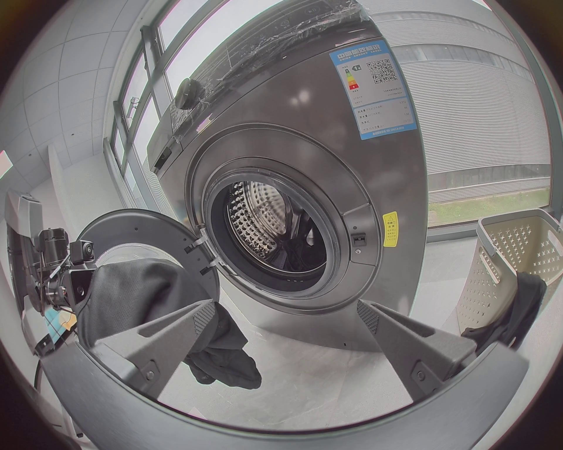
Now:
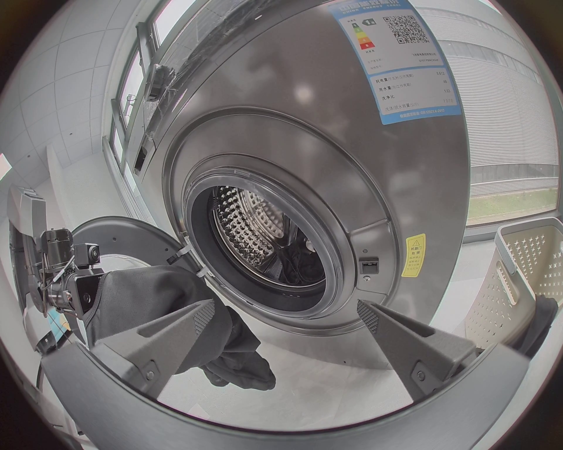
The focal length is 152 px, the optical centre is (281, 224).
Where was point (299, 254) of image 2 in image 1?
[301, 245]
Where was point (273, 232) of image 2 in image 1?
[276, 229]
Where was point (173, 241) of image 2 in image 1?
[189, 233]
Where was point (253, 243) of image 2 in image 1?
[258, 238]
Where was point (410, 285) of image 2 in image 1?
[392, 254]
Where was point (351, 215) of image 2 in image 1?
[343, 200]
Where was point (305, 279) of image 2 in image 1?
[307, 266]
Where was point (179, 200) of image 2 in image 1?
[197, 196]
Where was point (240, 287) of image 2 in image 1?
[250, 274]
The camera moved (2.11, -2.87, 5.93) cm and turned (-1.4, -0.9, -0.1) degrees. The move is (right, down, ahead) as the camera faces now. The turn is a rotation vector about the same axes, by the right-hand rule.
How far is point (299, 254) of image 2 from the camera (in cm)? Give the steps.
In image 1: (301, 245)
Lens distortion: small
Corrected for the turn = (301, 245) rotated by (1.4, 0.9, 0.1) degrees = (303, 241)
Parallax in y = 241 - 254 = -13 px
Pixels from centre = 241 - 224 = 17 px
Depth = (focal length · move down - pixels from centre · move ahead) / parallax = (152 · (-2.87) - 17 · 5.93) / (-13) = (-436.24 - 100.81) / (-13) = -537.05 / (-13) = 41.3 cm
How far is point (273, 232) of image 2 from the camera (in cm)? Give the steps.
In image 1: (276, 229)
Lens distortion: small
Corrected for the turn = (276, 229) rotated by (1.4, 0.9, 0.1) degrees = (278, 225)
Parallax in y = 225 - 232 = -7 px, too small to triangulate
Depth by eye ≈ 59.5 cm
